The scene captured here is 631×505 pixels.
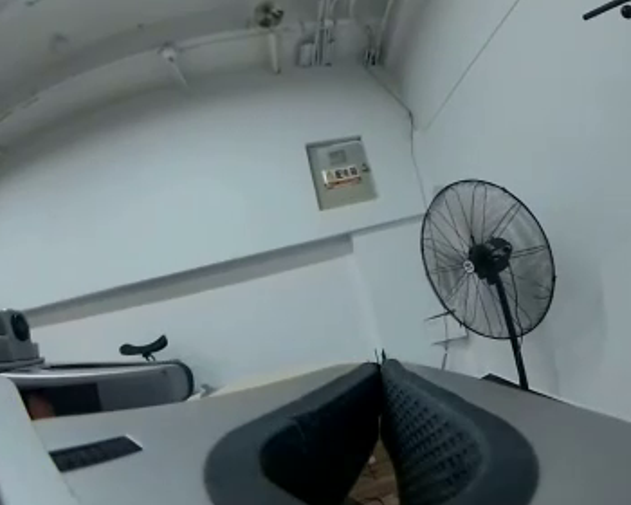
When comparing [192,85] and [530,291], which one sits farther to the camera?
[192,85]

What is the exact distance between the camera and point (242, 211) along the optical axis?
215.8 cm

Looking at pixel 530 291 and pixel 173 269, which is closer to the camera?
pixel 530 291

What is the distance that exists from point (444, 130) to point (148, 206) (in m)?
2.41

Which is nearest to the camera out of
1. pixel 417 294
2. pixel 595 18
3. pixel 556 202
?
pixel 595 18

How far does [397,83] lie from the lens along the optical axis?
90.61 inches

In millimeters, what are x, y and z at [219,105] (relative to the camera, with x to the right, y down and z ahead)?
(-906, -1275, 2274)

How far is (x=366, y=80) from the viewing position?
2.35 metres

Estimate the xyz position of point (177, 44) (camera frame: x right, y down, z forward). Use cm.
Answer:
(-118.6, -159.8, 181.8)

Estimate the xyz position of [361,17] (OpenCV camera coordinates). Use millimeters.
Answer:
(312, -2086, 1933)

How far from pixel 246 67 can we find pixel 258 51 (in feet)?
0.71

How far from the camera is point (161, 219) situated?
2143 mm

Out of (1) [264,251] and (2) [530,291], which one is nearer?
(2) [530,291]

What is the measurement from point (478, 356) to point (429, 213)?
1.48 meters

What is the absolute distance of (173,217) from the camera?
2.14 metres

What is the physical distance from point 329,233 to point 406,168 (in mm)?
894

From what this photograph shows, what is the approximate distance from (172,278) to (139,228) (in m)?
0.48

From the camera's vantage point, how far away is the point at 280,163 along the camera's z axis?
2.21 metres

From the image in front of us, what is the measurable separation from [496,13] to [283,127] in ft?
5.92

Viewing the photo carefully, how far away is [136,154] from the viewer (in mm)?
2203

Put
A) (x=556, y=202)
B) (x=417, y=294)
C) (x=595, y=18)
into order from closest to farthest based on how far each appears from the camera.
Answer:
1. (x=595, y=18)
2. (x=556, y=202)
3. (x=417, y=294)

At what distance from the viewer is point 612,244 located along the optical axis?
754 mm

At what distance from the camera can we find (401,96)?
2299mm
